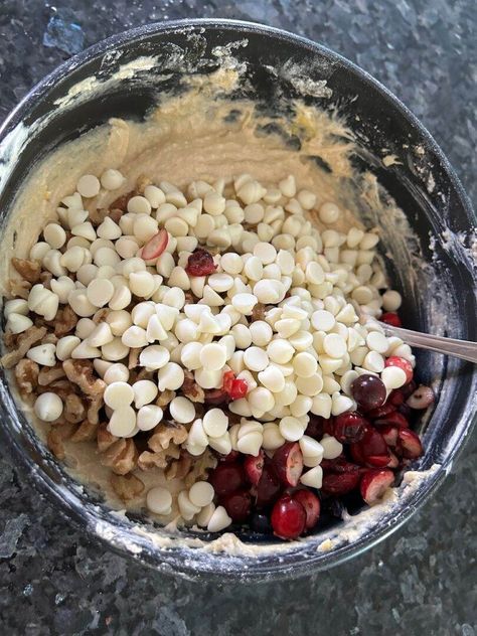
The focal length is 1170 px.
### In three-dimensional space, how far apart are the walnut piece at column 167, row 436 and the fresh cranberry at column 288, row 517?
Around 5.2 centimeters.

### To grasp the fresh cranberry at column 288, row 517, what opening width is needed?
1.6 centimeters, roughly.

